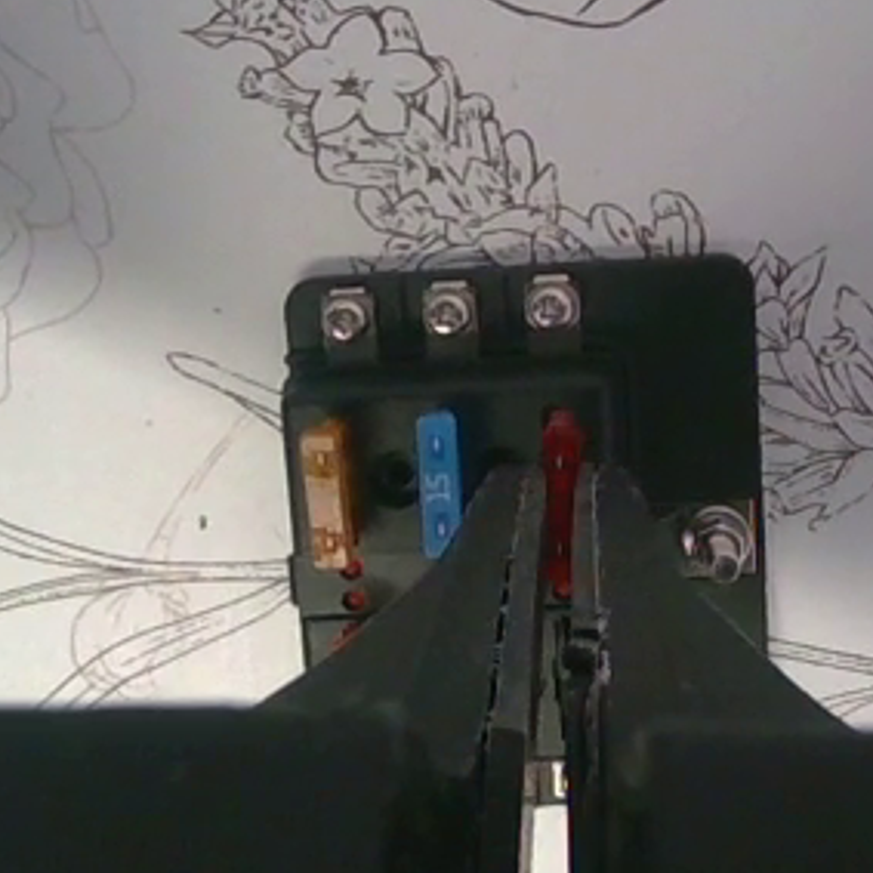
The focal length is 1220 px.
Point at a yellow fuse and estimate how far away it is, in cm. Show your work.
Location: (325, 445)
Edges: (321, 424), (334, 568)
Size in pixels = sqrt((334 - 321)^2 + (568 - 424)^2) = 145 px
Actual size: about 2.1 cm
Depth = focal length * actual size / size in pixels = 1220 * 2.1 / 145 = 17.7 cm
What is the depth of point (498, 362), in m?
0.180
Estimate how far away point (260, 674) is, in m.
0.195
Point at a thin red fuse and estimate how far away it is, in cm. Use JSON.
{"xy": [566, 439], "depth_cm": 17.6}
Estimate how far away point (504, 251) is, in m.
0.186
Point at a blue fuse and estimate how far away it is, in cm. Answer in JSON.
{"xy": [433, 467], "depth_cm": 17.5}
